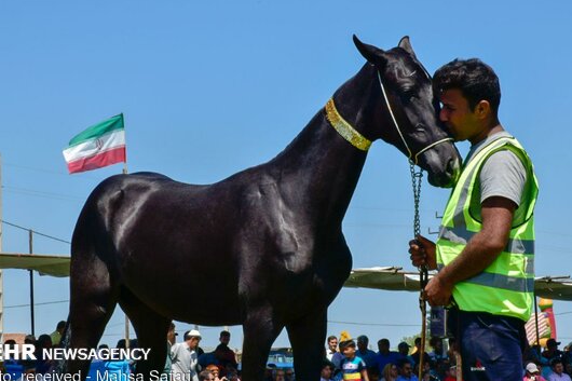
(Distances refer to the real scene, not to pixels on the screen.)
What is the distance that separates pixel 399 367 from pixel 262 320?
37.0ft

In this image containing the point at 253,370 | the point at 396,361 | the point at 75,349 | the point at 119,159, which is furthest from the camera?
the point at 119,159

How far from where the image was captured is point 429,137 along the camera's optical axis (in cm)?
633

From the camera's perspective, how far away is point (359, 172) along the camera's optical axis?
686 cm

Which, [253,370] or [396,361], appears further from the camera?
[396,361]

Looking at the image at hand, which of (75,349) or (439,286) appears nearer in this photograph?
(439,286)

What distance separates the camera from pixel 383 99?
21.7 feet

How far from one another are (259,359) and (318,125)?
1.53m

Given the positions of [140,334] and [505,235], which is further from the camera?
[140,334]

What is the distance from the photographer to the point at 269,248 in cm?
676

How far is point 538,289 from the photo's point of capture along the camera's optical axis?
25618 mm

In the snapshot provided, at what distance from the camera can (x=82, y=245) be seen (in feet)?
26.6

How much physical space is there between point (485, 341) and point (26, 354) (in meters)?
11.4

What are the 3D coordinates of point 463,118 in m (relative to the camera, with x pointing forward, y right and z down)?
(4.39, 0.72, -0.29)

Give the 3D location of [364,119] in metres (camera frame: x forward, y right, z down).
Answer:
(6.73, 0.49, -0.44)

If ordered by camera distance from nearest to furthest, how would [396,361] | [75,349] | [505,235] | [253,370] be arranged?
1. [505,235]
2. [253,370]
3. [75,349]
4. [396,361]

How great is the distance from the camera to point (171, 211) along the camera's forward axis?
7.57 metres

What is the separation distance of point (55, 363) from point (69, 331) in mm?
304

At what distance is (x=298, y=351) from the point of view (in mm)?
6951

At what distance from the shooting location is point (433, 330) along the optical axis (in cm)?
1645

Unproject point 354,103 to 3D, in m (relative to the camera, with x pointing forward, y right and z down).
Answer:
(6.80, 0.43, -0.55)

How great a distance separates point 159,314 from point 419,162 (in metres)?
2.64

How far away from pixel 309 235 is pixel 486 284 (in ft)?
8.65
